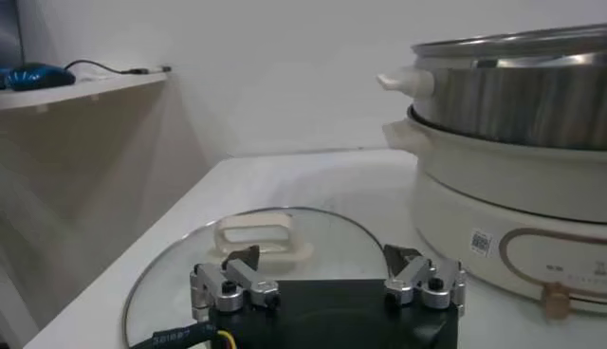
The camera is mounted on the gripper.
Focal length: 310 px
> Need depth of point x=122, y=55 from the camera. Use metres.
0.678 m
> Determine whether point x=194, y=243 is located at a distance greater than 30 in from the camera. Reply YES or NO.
NO
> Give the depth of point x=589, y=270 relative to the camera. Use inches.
9.2 in
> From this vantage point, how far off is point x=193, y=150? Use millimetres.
744 mm
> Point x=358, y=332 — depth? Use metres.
0.133 m
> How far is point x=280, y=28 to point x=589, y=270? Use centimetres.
60.1 cm
